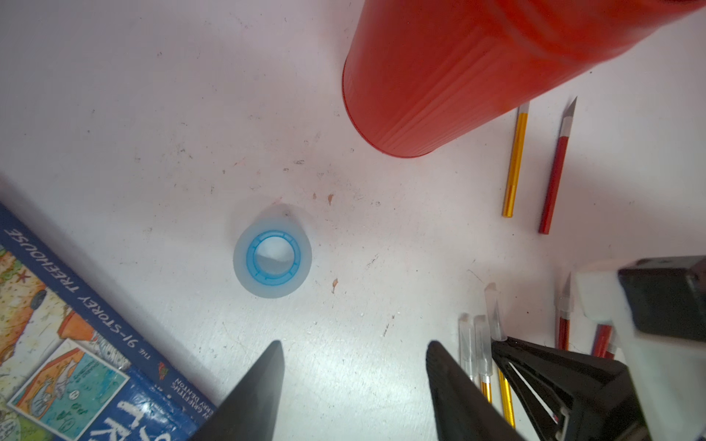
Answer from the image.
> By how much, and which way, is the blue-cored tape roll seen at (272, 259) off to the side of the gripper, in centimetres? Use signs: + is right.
-5.9
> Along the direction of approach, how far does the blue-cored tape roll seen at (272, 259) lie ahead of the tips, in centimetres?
8.4
